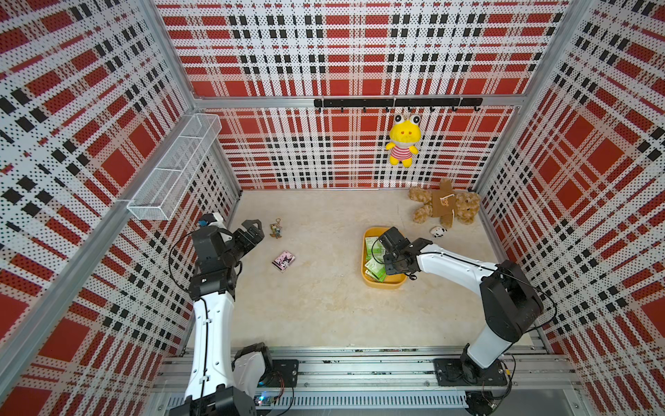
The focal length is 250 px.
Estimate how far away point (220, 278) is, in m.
0.526
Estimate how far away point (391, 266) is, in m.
0.825
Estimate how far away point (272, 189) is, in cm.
127.6
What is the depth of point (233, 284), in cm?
55.0
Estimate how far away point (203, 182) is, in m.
1.009
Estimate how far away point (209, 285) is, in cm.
51.7
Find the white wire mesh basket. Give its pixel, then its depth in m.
(158, 196), 0.704 m
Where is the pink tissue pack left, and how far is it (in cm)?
(285, 259), 97.1 cm
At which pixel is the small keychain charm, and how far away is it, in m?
(276, 232), 1.070 m
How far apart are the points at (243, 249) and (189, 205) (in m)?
0.398
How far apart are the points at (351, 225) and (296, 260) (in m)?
0.277
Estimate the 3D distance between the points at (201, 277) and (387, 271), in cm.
52.4
